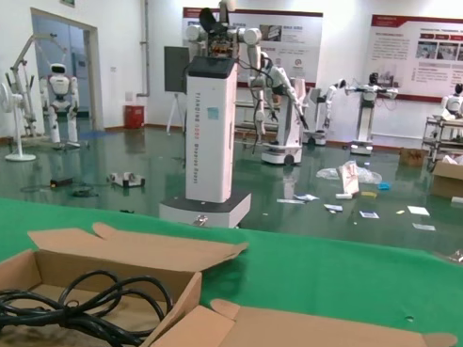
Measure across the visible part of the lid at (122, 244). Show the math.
Real span ≈ 30.9 cm
Edges: (31, 232), (228, 259)
Span in the image = √((228 - 31)² + (259 - 232)²) = 199 px
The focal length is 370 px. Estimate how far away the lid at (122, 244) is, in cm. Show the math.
Distance = focal length · real span / span in the image = 370 · 30.9 / 199 = 57.5 cm
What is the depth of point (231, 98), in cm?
250.4
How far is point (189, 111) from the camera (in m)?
2.456
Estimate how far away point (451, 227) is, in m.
3.365
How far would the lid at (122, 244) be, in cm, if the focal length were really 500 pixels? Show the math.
Distance = focal length · real span / span in the image = 500 · 30.9 / 199 = 77.6 cm
